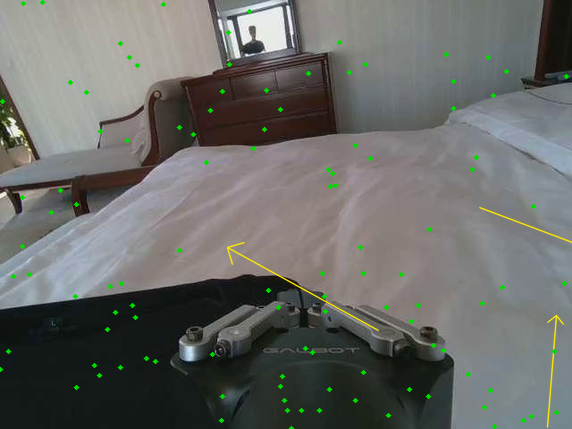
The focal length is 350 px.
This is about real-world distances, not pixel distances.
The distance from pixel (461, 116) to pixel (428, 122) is 1.94 m.
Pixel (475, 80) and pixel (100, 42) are 3.27 m apart.
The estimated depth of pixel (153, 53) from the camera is 3.13 m.
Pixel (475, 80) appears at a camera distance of 2.78 m.
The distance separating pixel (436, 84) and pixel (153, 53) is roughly 2.47 m.
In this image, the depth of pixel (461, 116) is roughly 1.20 m.
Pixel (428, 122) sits 2.97 m from the camera.
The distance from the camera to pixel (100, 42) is 3.17 m.
